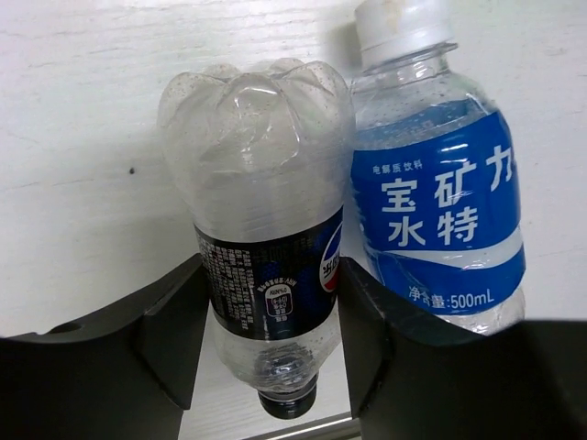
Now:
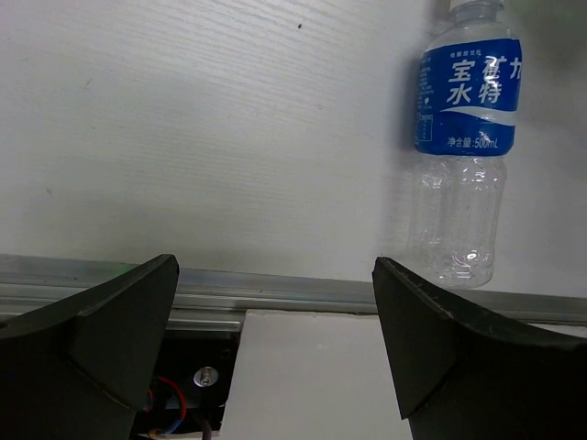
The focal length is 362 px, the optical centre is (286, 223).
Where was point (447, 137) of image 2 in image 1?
[406, 286]
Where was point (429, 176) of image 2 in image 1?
hidden
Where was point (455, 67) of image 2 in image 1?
[386, 190]
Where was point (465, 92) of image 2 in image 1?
[413, 229]
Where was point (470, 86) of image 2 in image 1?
[420, 221]
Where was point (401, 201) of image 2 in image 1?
hidden
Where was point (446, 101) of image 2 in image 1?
[387, 239]
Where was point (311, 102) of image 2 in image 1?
hidden
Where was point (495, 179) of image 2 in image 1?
hidden
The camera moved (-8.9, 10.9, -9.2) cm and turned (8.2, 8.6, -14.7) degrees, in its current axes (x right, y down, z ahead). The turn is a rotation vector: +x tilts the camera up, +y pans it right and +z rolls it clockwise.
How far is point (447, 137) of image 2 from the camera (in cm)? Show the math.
Same point in image 1: (406, 286)
Lens distortion: small
With the camera's turn undone = (406, 286) rotated by (-8.2, -8.6, 14.7) degrees = (326, 360)
Shift in y = 360 - 137 = 223 px
Pixels from centre = 360 - 223 = 137 px
Depth = (focal length × move down - pixels from centre × move ahead) / shift = (362 × 10.9 - 137 × (-9.2)) / 223 = (3945.8 - (-1260.4)) / 223 = 5206.2 / 223 = 23.3 cm
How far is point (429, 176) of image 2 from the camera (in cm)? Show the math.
Same point in image 1: hidden, so can't triangulate
Depth by eye ≈ 26.0 cm
